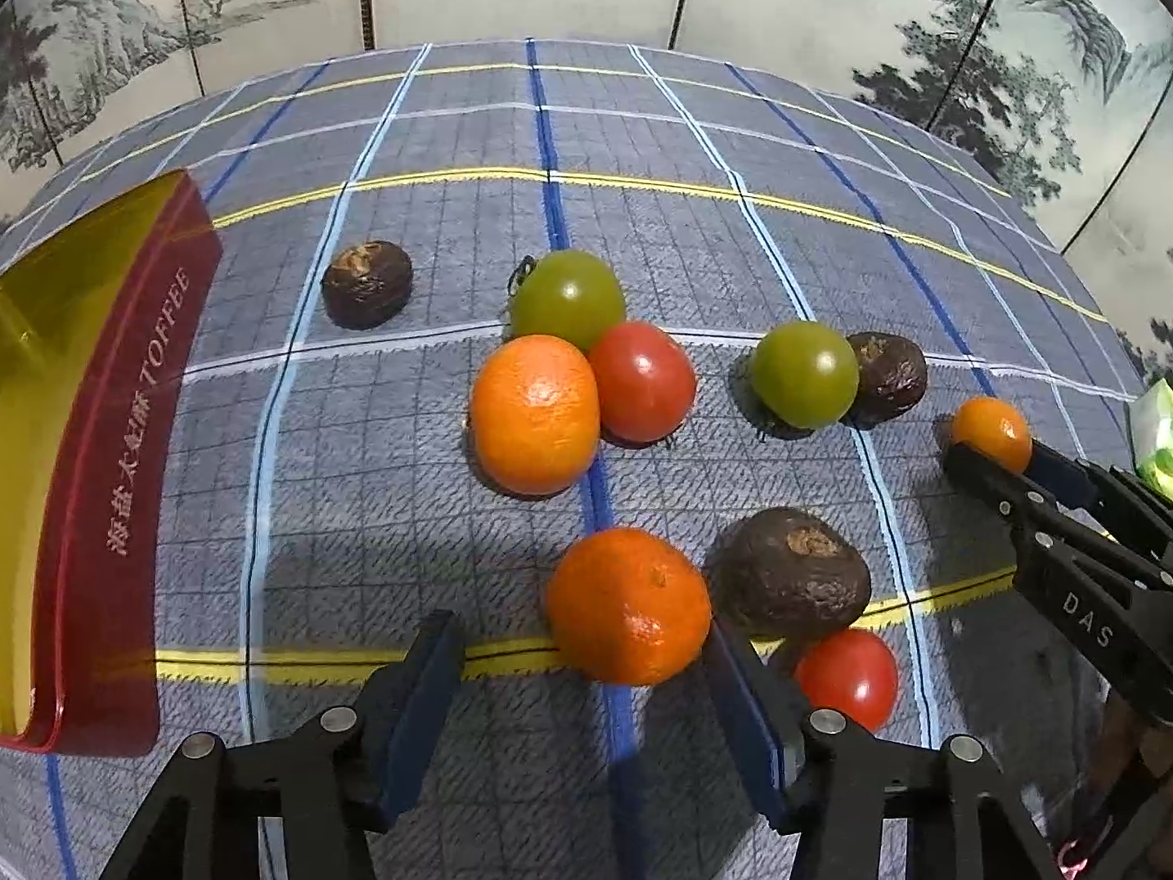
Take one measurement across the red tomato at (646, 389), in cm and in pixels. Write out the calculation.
Actual size ≈ 3.5 cm
Edge pixels: (633, 321), (657, 440)
Size in the image = √((657 - 633)² + (440 - 321)²) = 121 px
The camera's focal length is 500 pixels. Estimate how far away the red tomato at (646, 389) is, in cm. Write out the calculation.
Distance from the camera = focal length · actual size / size in the image = 500 · 3.5 / 121 = 14.5 cm
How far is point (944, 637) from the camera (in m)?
0.136
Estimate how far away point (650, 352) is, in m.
0.133
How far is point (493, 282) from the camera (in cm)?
18.0
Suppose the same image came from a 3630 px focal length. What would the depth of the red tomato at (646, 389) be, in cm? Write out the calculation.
Distance from the camera = focal length · actual size / size in the image = 3630 · 3.5 / 121 = 105.0 cm
